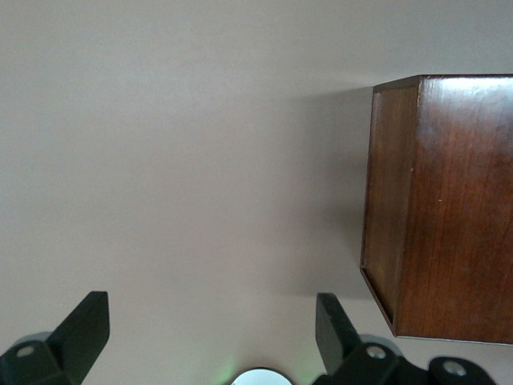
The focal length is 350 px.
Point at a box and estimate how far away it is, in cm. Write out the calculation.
Location: (449, 212)
Opposite edges: (441, 76), (441, 338)
Span in the image = 338 − 76 = 262 px
Actual span ≈ 33.9 cm
Distance = focal length × actual span ÷ span in the image = 350 × 33.9 ÷ 262 = 45.3 cm
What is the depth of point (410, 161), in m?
0.44
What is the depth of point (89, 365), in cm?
13.0
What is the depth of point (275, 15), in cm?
61.8
